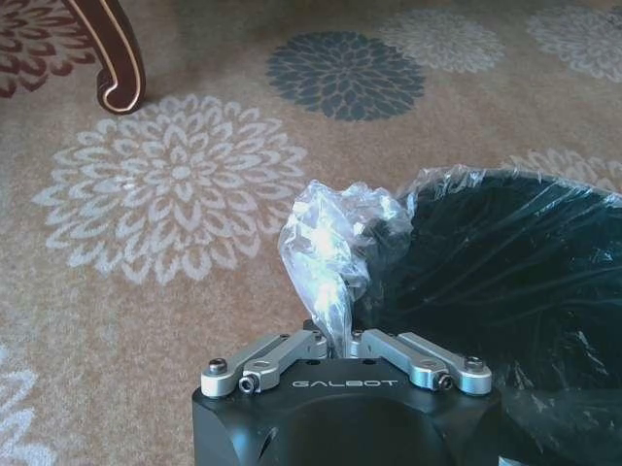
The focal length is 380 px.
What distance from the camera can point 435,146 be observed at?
77.6 centimetres

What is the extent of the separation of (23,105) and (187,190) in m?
0.402

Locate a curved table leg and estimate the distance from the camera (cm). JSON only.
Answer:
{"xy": [113, 57], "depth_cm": 66.6}

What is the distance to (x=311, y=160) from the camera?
72.0cm

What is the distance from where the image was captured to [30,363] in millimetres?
468

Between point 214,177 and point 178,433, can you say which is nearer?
point 178,433

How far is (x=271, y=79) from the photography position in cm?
86.1

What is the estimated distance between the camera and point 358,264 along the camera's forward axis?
0.594 feet

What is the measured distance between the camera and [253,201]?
64.9 centimetres

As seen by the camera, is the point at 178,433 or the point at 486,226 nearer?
the point at 486,226

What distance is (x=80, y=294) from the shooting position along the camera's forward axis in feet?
1.726

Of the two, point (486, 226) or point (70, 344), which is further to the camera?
point (70, 344)

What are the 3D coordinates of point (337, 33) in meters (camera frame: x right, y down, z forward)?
(0.065, -0.542, 1.006)

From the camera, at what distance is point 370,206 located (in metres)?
0.198

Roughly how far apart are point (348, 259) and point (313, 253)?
1.8 centimetres

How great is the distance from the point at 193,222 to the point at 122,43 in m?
0.342

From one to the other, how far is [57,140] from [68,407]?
48.7cm

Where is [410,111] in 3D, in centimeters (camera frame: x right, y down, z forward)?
(21.3, -27.9, 83.6)
